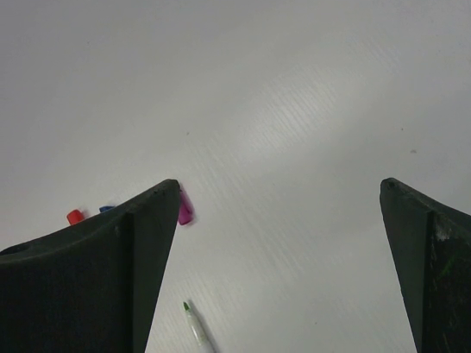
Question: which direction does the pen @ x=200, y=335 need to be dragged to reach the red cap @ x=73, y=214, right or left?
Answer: Left.

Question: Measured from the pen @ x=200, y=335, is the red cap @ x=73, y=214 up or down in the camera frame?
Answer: Up.

